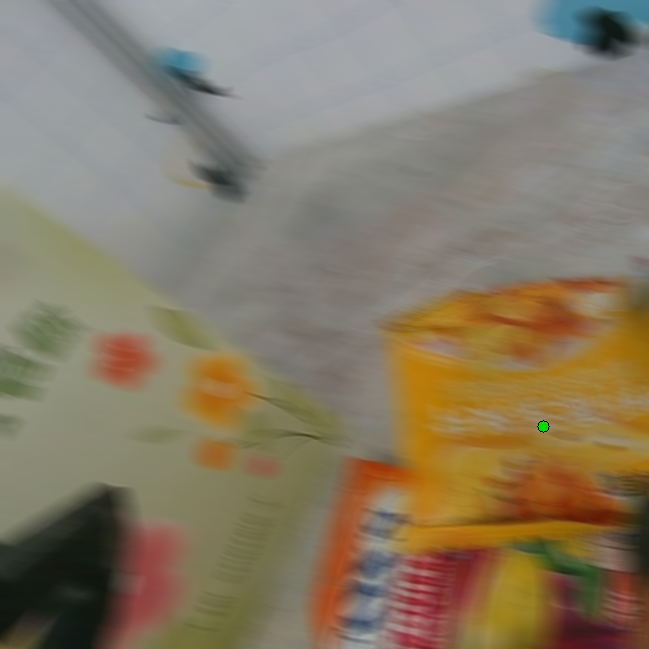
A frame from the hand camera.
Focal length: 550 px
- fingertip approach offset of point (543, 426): 4.7 in.
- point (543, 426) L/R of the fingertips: Right.
